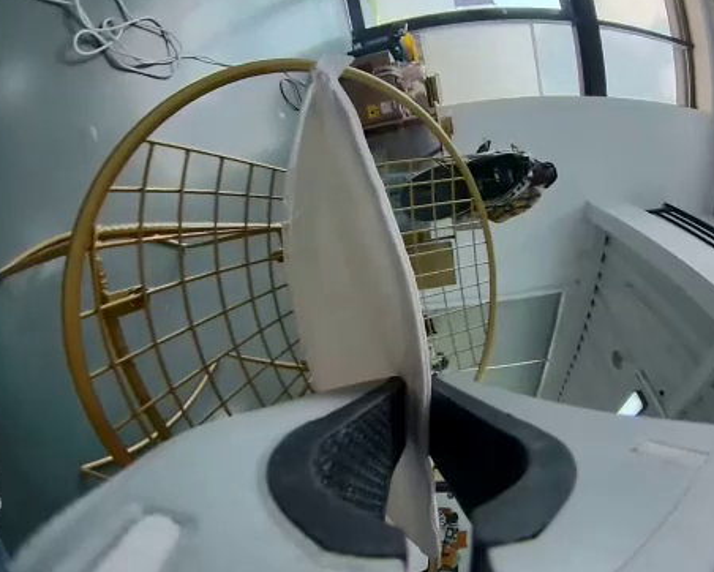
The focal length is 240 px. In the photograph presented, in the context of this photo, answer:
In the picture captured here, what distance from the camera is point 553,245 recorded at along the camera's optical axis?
2.082 m

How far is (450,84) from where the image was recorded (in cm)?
176.5

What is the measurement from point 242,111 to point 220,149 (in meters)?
0.205

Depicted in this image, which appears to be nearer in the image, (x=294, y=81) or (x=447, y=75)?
(x=294, y=81)

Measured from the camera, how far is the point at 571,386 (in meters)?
2.826

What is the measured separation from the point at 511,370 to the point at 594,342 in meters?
1.540

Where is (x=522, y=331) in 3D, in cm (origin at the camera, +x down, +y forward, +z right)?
(70.8, 292.6, 235.3)

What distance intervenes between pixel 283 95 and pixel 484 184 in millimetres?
1169

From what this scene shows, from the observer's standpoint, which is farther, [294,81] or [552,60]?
[552,60]

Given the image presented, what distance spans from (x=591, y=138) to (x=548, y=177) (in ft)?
4.190

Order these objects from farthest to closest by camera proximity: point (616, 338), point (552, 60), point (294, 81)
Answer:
point (616, 338) > point (552, 60) > point (294, 81)

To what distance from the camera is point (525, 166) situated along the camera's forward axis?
1032 millimetres

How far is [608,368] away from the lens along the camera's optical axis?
71.87 inches

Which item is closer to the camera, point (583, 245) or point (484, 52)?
point (484, 52)

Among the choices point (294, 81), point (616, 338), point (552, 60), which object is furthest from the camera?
point (616, 338)

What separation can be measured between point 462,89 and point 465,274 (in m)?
2.036

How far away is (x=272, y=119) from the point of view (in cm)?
88.4

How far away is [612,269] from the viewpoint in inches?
67.39

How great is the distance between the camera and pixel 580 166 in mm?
1560

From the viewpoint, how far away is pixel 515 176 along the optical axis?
1077 mm

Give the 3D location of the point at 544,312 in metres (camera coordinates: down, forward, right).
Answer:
(0.414, 2.658, 2.539)

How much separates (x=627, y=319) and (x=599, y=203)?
1.323m

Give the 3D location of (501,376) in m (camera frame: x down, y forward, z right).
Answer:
(1.659, 3.575, 2.448)
